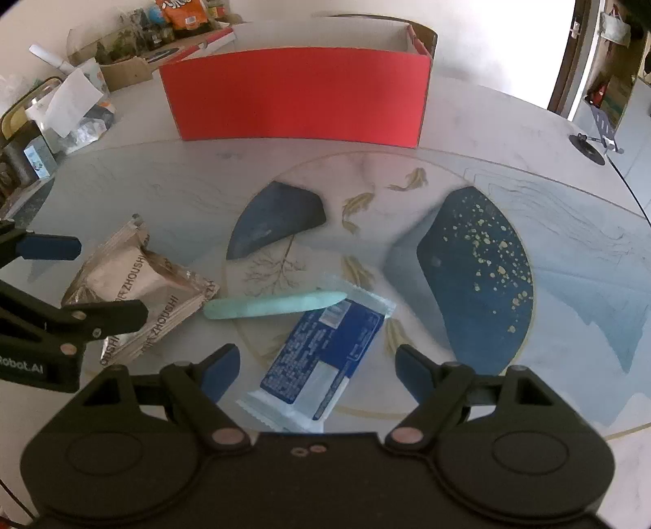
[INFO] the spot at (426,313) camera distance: 7.5 inches
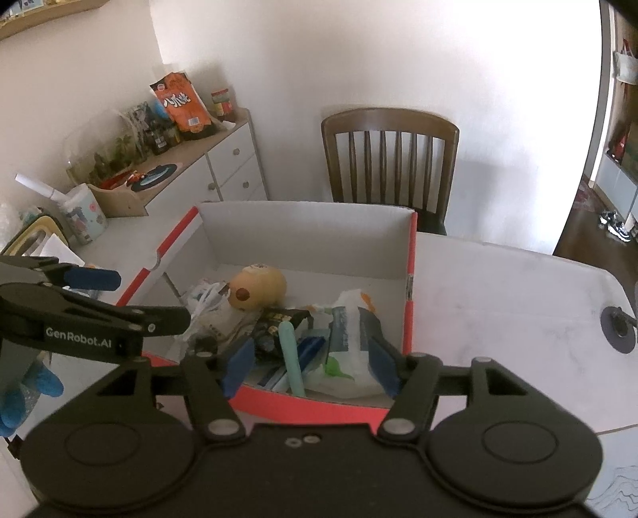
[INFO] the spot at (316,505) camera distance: 1.4 inches
